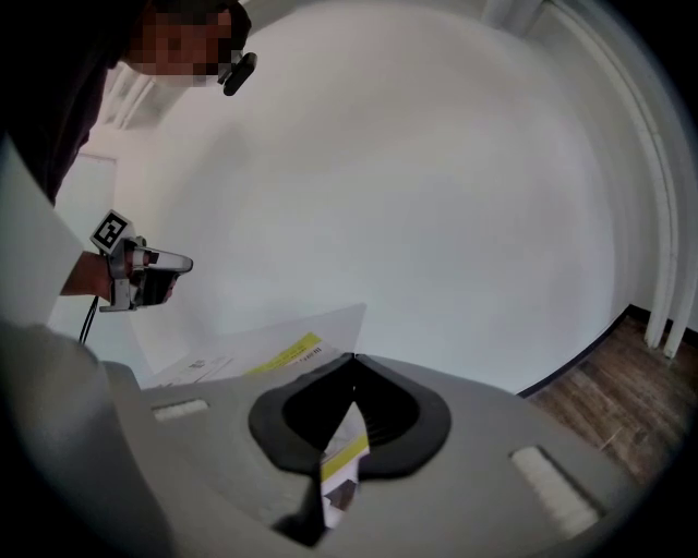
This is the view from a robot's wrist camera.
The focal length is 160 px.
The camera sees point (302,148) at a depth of 47 cm.
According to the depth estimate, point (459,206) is 43 cm from the camera.
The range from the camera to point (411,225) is 47 cm.
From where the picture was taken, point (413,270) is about 49 cm away.
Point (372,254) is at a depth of 50 cm.
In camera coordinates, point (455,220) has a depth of 44 cm.
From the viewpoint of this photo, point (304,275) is 55 cm away.
